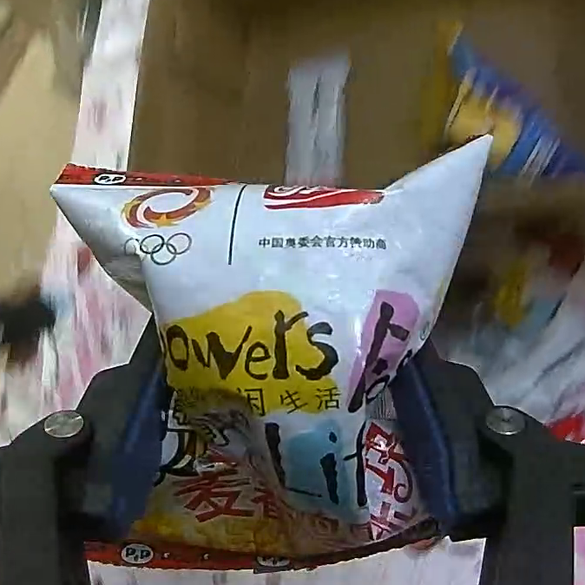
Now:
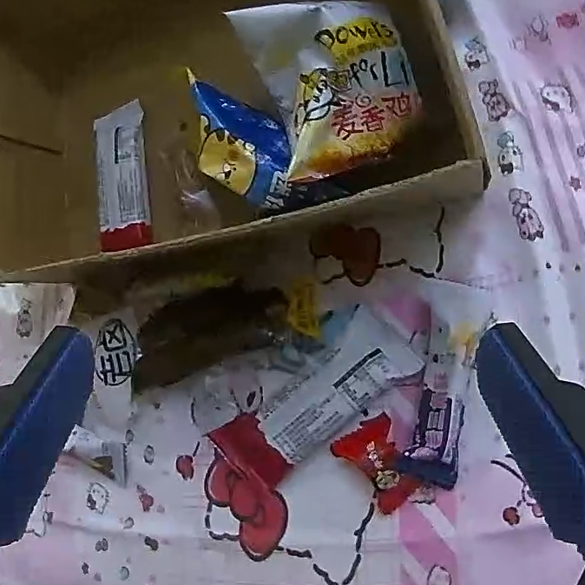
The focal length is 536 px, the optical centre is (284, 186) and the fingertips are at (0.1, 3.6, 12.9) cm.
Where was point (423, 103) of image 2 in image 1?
out of view
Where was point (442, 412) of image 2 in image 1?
out of view
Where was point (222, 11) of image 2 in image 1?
out of view
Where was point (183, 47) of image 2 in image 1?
[392, 17]
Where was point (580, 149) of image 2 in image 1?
out of view
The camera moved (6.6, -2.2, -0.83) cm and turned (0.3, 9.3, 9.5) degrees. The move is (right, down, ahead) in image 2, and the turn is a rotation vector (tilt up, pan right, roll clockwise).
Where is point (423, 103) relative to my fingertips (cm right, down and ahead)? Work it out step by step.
Same point in image 1: out of view, so can't triangulate
Depth ≈ 25.4 cm
Right of the camera ≈ 6.8 cm
Down from the camera ≈ -4.0 cm
Offset = (right, down, depth) - fingertips = (6.8, -4.0, 25.4) - (0.1, 3.6, 12.9) = (6.7, -7.6, 12.5) cm
Between the fingers? no
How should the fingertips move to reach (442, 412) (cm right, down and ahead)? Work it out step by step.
Same point in image 1: out of view, so can't triangulate
Depth ≈ 20.0 cm
Right of the camera ≈ 6.5 cm
Down from the camera ≈ 9.3 cm
Offset = (right, down, depth) - fingertips = (6.5, 9.3, 20.0) - (0.1, 3.6, 12.9) = (6.4, 5.7, 7.1) cm
Between the fingers? no
